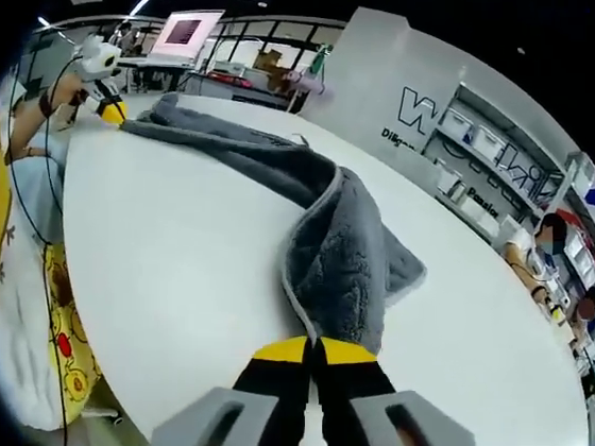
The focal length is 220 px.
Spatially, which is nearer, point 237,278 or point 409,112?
point 237,278

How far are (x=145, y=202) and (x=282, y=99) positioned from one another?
2830mm

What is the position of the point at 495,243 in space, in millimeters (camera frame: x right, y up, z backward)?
(1292, -123, -1038)

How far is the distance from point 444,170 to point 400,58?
63.02 inches

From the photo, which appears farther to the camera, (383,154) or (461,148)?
(383,154)

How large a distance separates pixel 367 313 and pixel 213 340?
0.099 m

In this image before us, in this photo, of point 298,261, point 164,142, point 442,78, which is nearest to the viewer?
point 298,261

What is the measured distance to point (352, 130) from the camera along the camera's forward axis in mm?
2693

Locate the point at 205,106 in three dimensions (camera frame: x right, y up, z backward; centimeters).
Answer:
(-31.3, 38.9, -63.3)

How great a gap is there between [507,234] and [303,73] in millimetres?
2556

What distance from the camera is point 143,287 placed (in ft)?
0.404

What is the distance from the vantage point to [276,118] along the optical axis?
2.991 ft

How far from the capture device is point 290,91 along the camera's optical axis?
103.99 inches

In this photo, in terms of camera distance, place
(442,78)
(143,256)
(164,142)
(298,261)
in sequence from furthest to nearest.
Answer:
(442,78) → (164,142) → (298,261) → (143,256)

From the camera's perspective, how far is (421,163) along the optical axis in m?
1.398

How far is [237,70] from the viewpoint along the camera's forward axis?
97.47 inches

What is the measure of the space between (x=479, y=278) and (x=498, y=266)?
1.426ft

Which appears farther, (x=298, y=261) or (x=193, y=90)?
(x=193, y=90)

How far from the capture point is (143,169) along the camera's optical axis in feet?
0.752

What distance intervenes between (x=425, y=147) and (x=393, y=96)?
766 millimetres

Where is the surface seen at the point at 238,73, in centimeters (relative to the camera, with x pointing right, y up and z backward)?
(-84.9, 205.3, -251.1)

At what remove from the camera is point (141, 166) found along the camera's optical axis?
23.2 centimetres

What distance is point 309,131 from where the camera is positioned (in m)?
0.925
